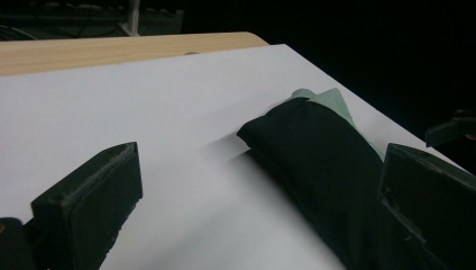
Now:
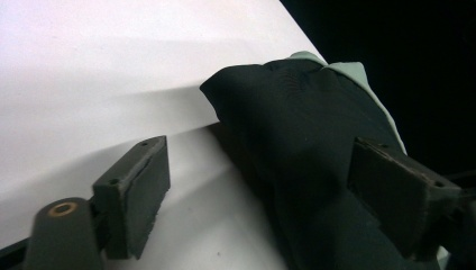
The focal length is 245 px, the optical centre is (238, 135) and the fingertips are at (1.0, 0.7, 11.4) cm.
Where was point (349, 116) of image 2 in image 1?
[319, 129]
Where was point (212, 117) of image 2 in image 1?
[246, 147]
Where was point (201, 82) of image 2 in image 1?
[236, 129]
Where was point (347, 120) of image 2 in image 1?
[317, 132]
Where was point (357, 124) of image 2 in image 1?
[327, 135]
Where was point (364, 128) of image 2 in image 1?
[334, 138]
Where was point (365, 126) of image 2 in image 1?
[335, 136]
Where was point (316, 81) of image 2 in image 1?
[300, 112]
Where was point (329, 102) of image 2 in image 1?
[305, 125]
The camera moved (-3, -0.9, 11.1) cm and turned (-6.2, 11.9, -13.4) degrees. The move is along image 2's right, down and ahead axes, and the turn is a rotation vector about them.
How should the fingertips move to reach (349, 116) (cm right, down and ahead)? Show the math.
Match in image 1: (319, 129)
Lens distortion: small
Corrected for the turn = (319, 129) rotated by (6.2, -11.9, 13.4) degrees = (268, 116)
Parallax in x = 268 - 349 = -81 px
Pixels from centre = 268 - 238 = 30 px
Depth = (focal length × move right - pixels from centre × move ahead) / parallax = (245 × (-3) - 30 × 11.1) / (-81) = (-735 - 333) / (-81) = -1068 / (-81) = 13.2 cm
Right of the camera = (x - centre x) × depth / focal length = (349 - 238) × 13.2 / 245 = 6.0 cm
Down from the camera = (y - centre y) × depth / focal length = (116 - 135) × 13.2 / 245 = -1.0 cm
From the fingertips = (right, down, depth) - fingertips = (6.0, -1.0, 13.2) - (1.0, 0.7, 11.4) = (5.0, -1.7, 1.8) cm
Between the fingers? no
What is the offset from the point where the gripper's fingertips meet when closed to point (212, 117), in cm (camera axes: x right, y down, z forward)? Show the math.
Match in image 1: (246, 147)
Lens distortion: small
Corrected for the turn = (246, 147) rotated by (6.2, -11.9, 13.4) degrees = (195, 116)
Parallax in x = 195 - 212 = -17 px
Pixels from centre = 195 - 238 = -43 px
Depth = (focal length × move right - pixels from centre × move ahead) / parallax = (245 × (-3) - (-43) × 11.1) / (-17) = (-735 - (-477.3)) / (-17) = -257.7 / (-17) = 15.2 cm
Right of the camera = (x - centre x) × depth / focal length = (212 - 238) × 15.2 / 245 = -1.6 cm
Down from the camera = (y - centre y) × depth / focal length = (117 - 135) × 15.2 / 245 = -1.1 cm
From the fingertips = (right, down, depth) - fingertips = (-1.6, -1.1, 15.2) - (1.0, 0.7, 11.4) = (-2.6, -1.8, 3.8) cm
Between the fingers? no
